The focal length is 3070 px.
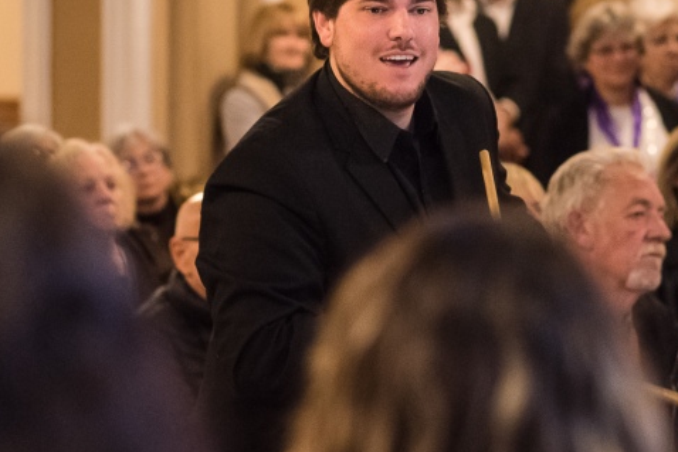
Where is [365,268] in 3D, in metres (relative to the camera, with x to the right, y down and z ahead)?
(0.02, 0.03, 2.16)

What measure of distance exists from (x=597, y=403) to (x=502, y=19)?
1047cm

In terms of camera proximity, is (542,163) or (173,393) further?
(542,163)

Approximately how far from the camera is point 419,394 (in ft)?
6.77

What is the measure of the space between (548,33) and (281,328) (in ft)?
25.2

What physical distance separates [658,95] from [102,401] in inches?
370

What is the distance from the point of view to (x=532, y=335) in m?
2.04

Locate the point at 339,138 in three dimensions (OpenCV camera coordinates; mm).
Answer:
(1, -140, 4902)

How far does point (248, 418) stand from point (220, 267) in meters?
0.25

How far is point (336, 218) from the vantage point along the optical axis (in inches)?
188

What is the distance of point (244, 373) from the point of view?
184 inches

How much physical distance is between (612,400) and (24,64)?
11.2m

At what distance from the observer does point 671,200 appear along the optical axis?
9.44 meters

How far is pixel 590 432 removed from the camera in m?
2.06

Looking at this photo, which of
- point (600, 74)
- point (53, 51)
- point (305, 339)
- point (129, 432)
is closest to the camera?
point (129, 432)

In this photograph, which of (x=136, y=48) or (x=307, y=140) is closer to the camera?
(x=307, y=140)

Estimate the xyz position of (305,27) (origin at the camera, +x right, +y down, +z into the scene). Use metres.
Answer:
(-0.15, -0.88, 13.60)

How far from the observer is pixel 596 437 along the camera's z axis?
6.77ft

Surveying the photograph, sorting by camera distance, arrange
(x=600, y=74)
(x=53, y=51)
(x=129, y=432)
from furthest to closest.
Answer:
(x=53, y=51)
(x=600, y=74)
(x=129, y=432)

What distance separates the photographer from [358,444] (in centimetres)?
213

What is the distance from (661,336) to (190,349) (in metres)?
1.31

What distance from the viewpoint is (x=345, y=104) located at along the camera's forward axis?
4.95 m
